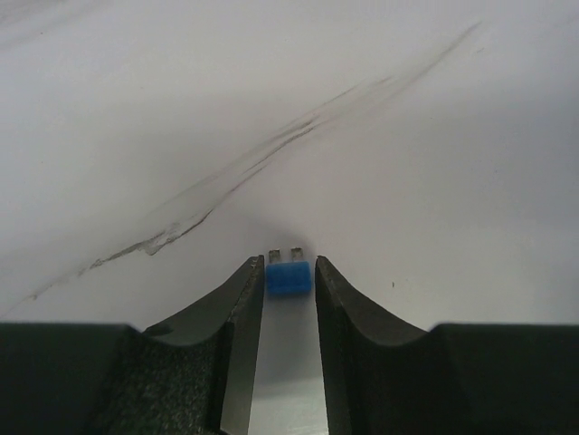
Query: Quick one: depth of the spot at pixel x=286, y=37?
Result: The spot at pixel x=286, y=37 sits about 170 mm away.
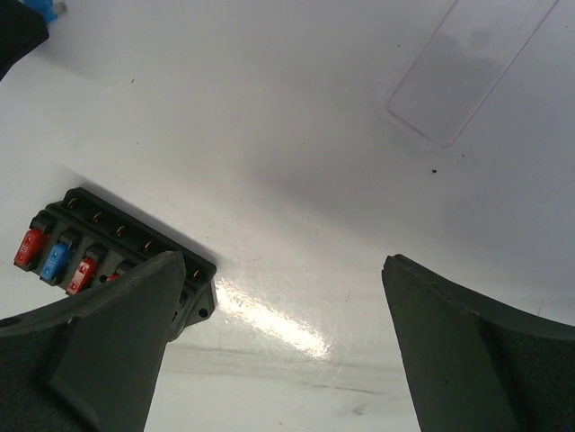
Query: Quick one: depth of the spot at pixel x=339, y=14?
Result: The spot at pixel x=339, y=14 sits about 175 mm away.
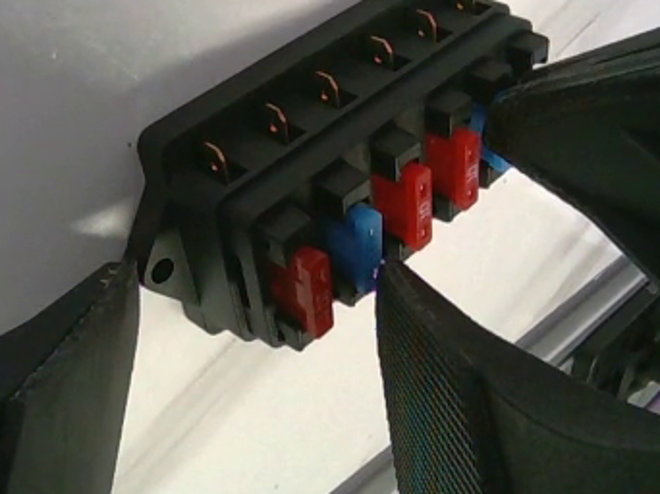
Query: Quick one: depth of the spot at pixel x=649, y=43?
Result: The spot at pixel x=649, y=43 sits about 133 mm away.
